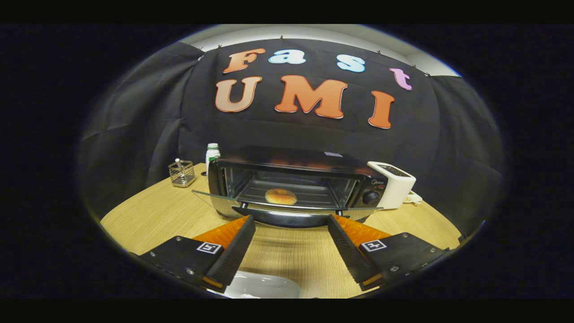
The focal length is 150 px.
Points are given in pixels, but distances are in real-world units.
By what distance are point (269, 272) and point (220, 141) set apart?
32.51 inches

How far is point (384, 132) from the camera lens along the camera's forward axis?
686mm

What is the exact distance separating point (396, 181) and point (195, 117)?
1103 mm

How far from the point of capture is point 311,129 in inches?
28.81

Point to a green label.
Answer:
(213, 158)

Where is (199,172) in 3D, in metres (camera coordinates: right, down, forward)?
(-0.503, 0.034, 0.694)

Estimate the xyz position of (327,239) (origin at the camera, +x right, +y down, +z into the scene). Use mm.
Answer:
(87, 200, 309)

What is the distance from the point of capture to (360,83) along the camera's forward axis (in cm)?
60.3

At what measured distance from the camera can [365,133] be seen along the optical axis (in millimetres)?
704

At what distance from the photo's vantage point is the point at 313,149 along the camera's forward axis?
0.77 metres

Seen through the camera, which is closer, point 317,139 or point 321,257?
point 321,257

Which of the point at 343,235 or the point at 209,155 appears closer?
the point at 343,235

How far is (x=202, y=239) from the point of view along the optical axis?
8.8 cm

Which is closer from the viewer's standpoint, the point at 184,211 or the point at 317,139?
the point at 184,211

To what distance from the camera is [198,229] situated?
29.0 centimetres

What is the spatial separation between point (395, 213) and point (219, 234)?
0.55 metres

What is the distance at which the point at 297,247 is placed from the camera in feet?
0.92

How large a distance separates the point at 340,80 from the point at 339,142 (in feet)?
1.28
